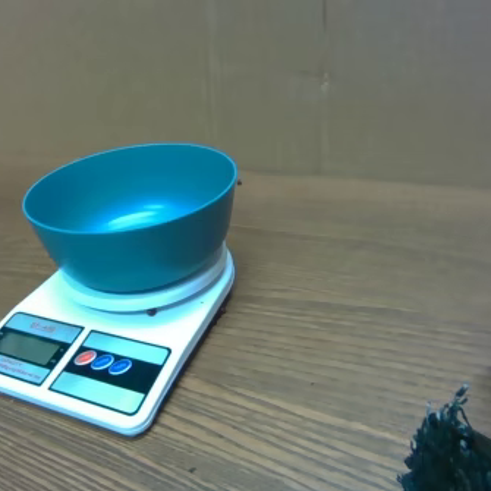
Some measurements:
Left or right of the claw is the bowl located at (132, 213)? Left.
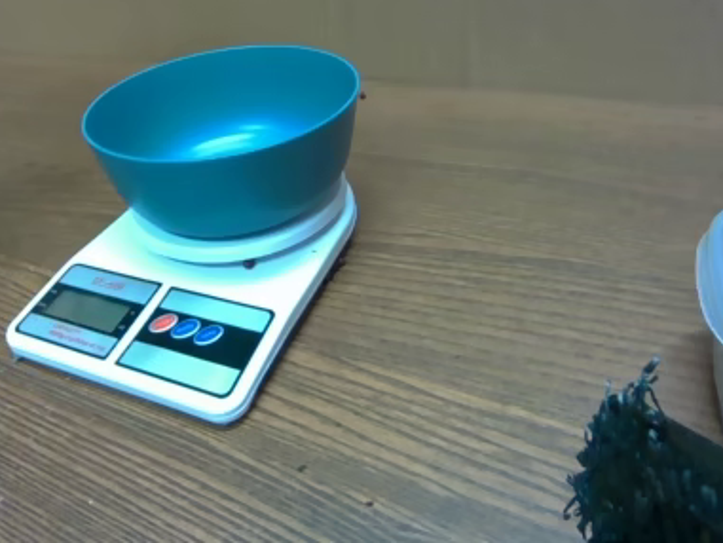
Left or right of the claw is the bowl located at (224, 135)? Left.
